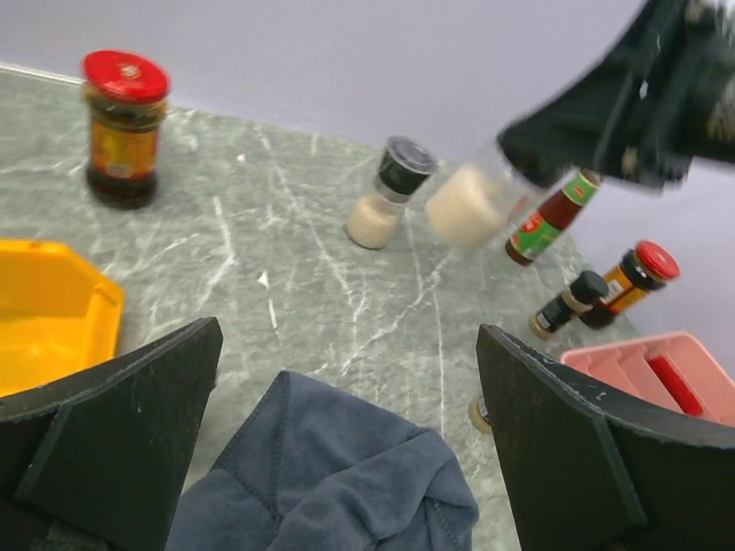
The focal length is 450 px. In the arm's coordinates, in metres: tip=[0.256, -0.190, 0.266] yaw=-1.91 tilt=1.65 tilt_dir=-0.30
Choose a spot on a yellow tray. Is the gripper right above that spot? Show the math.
Yellow tray: at (60, 304)
Spot straight below the gripper: (211, 520)
Error right in the image ≈ -0.150 m
Error up in the image ≈ 0.134 m
Image right, in the arm's axes = (cos(yaw), sin(yaw)) = (cos(-1.91), sin(-1.91)) = (-0.333, -0.943)
Image up, in the arm's axes = (-sin(yaw), cos(yaw)) = (0.943, -0.333)
Move = error right * image right + error up * image up = -0.150 * (-0.333, -0.943) + 0.134 * (0.943, -0.333) = (0.176, 0.097) m
Goal = tip + move = (0.256, -0.190) + (0.176, 0.097) = (0.432, -0.093) m
Distance to move = sqrt(0.176^2 + 0.097^2) = 0.201 m
Lined up (within 0.02 m)? 0.201 >= 0.02, so no
